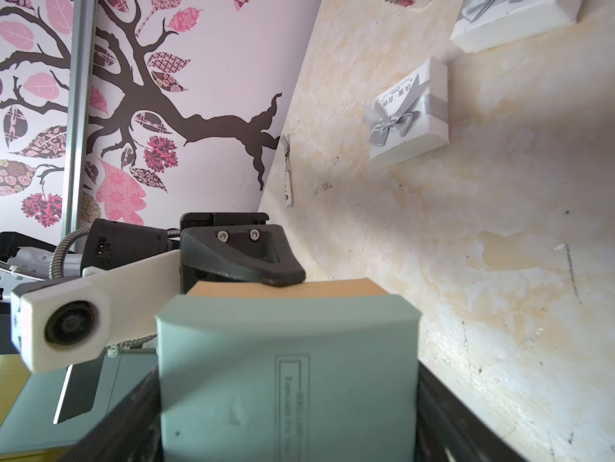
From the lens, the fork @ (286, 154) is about 0.596 m away.
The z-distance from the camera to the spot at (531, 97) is 0.206 m.
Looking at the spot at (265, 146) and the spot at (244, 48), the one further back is the spot at (265, 146).
